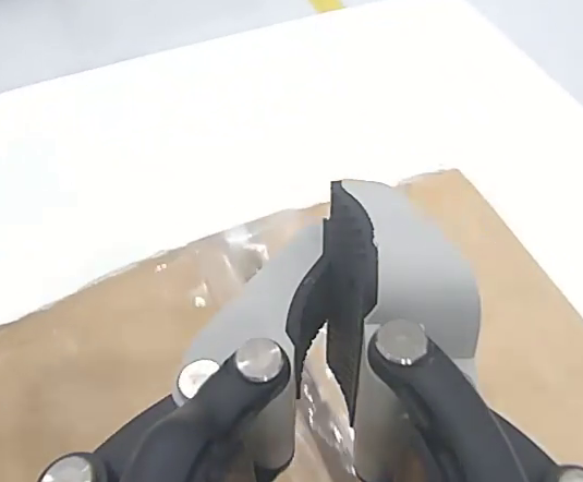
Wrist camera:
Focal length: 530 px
Give me the range from the camera to the surface at (395, 242). Measure in metres. Roughly is fine.
0.10 m.
Which sits in front relative to the camera, the surface at (442, 182) or the surface at (228, 209)?
The surface at (442, 182).
Is the gap between the camera and the surface at (342, 62) smaller than 0.4 m? Reply YES or NO.
NO.
The surface at (98, 406) and the surface at (387, 13): which one is nearer to the camera?
The surface at (98, 406).
camera to the surface at (0, 216) distance pls
Measure in metres. Roughly is fine.
0.47 m.
how far between the surface at (442, 182) and the surface at (0, 216)
Measure in metres. Roughly is fine.
0.39 m.
